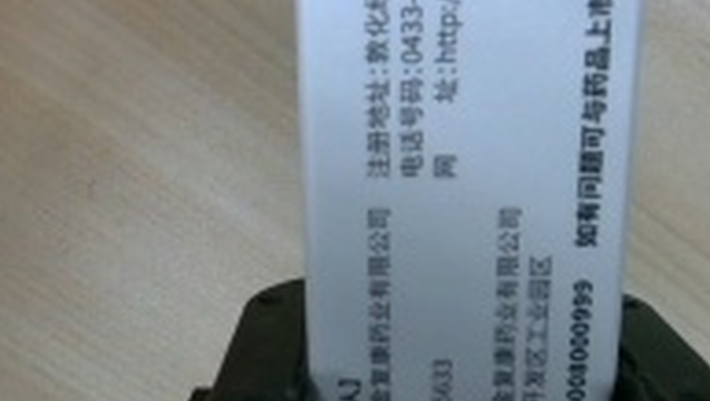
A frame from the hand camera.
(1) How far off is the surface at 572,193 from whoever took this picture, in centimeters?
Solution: 7.5
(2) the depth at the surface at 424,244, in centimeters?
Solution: 7.7
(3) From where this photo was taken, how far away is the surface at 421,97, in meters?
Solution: 0.074
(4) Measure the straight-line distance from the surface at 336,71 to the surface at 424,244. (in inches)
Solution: 0.7
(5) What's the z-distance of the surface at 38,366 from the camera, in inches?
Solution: 6.9
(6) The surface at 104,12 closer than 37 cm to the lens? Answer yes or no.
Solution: yes
